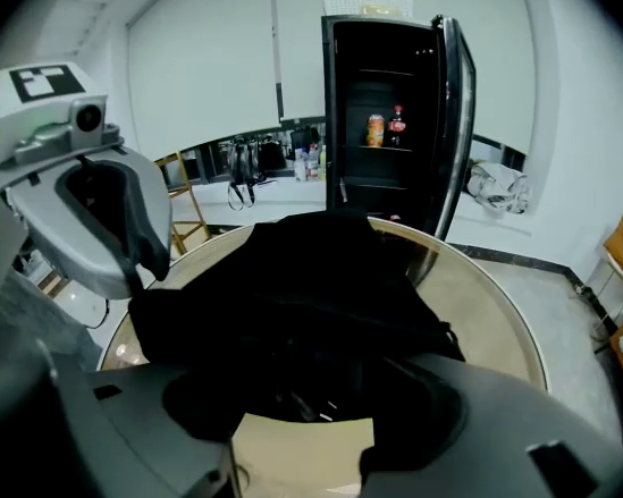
**Question:** Estimate, in the real 3D scene, the distance from the spot at pixel x=439, y=213 to the spot at pixel x=289, y=129. Give it in cm. Leave out the unit.
**Answer:** 110.7

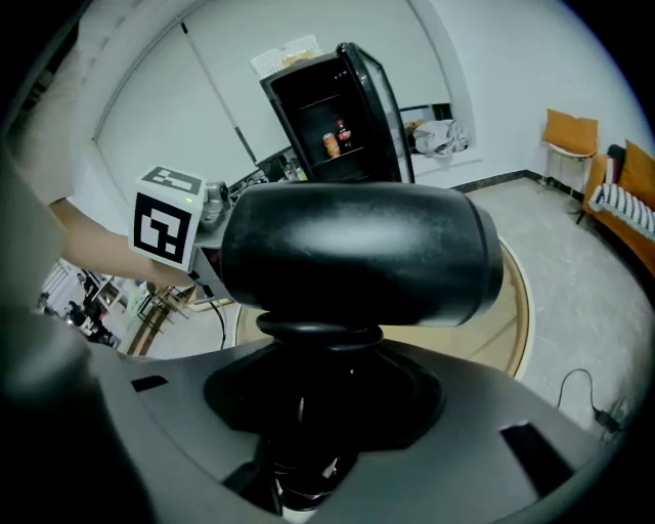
**Question:** Estimate, in the real 3D scene, the distance from the spot at pixel x=203, y=321 to the spot at pixel x=340, y=203. Give it in cm. Leave out the unit.
**Answer:** 163.3

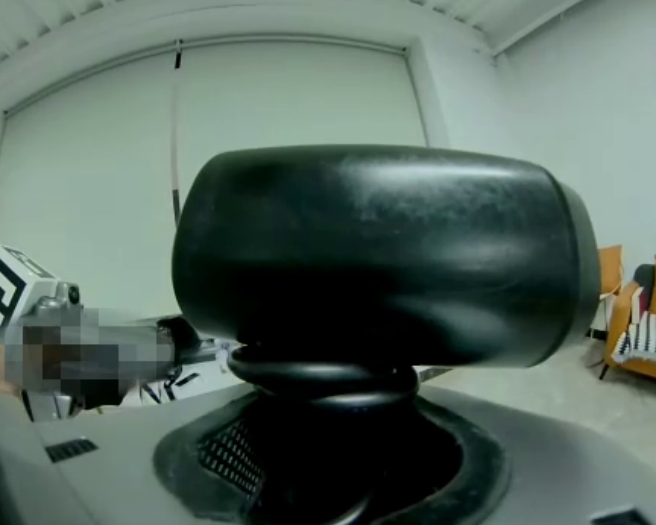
**Question:** Estimate, in the real 3D scene, the distance from the spot at pixel x=482, y=374 to the spot at pixel x=154, y=254. Give it in cm. Leave out the unit.
**Answer:** 227.5

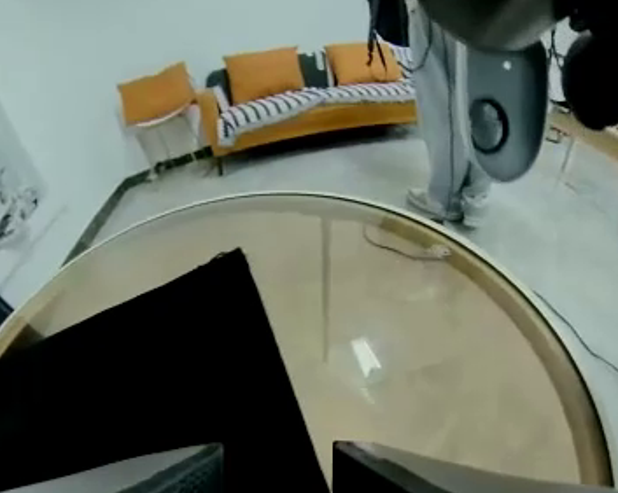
**Question:** Estimate, in the real 3D scene, the distance from the spot at pixel x=119, y=158 to the spot at pixel x=144, y=168. Give it in cm. Leave out the unit.
**Answer:** 22.1

